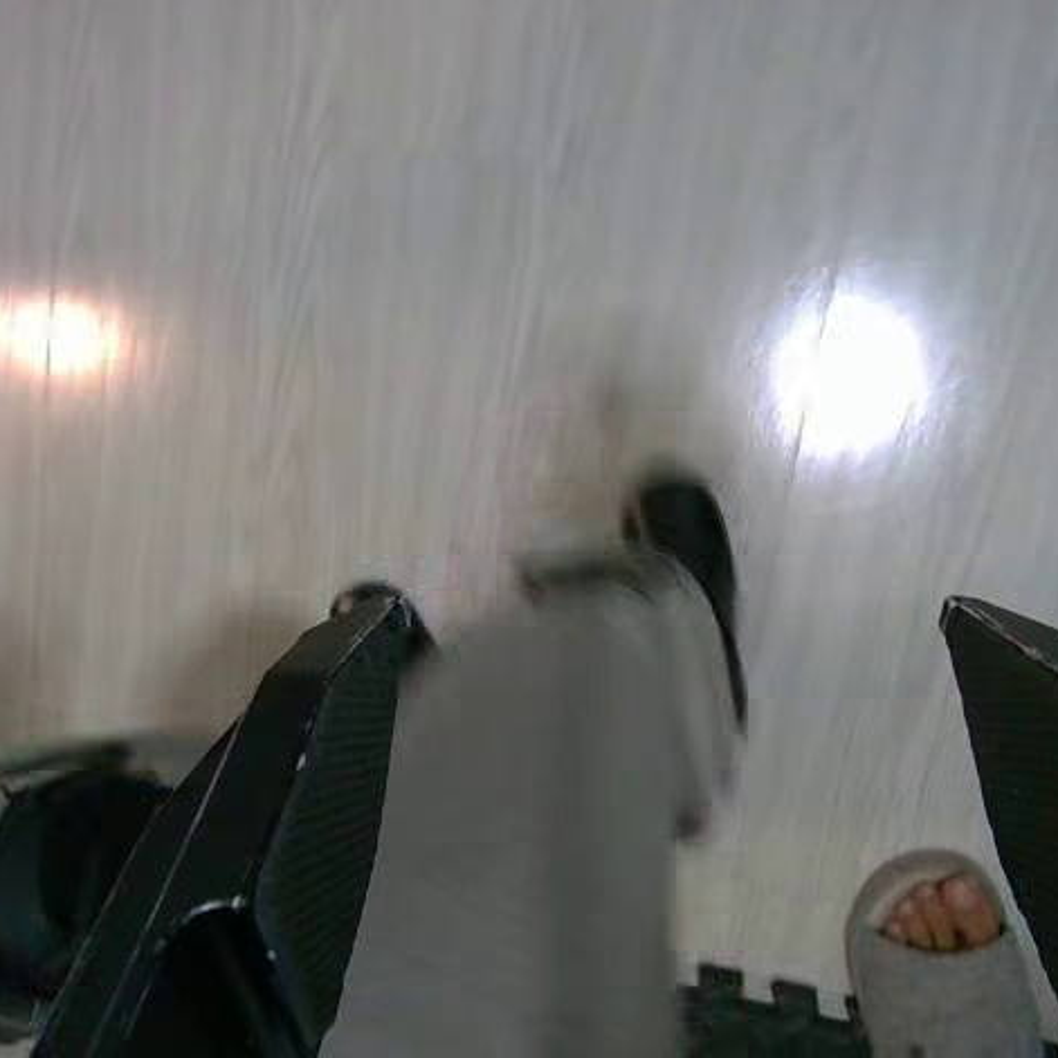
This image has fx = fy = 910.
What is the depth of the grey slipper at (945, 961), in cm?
63.0
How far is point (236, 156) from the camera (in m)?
0.649
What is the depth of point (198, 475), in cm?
68.0
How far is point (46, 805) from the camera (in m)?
0.351
